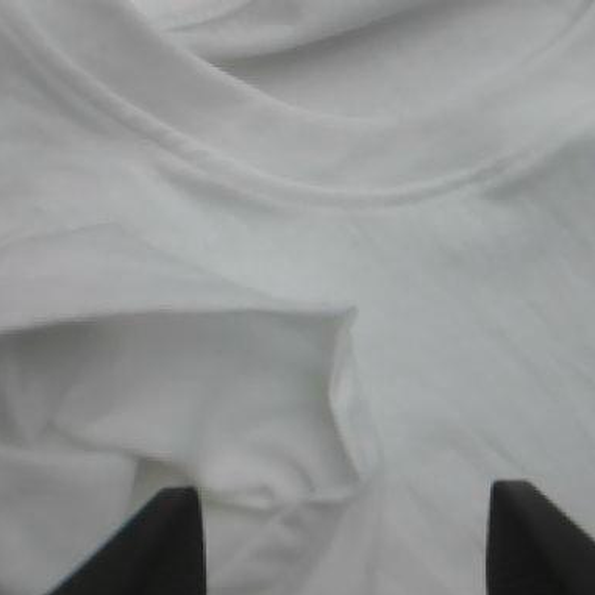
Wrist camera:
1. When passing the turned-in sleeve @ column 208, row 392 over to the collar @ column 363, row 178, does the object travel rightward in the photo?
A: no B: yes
B
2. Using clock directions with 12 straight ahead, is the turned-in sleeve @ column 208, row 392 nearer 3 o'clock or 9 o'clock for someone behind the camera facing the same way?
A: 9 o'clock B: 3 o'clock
A
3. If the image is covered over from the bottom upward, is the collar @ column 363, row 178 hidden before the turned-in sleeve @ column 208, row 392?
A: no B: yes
A
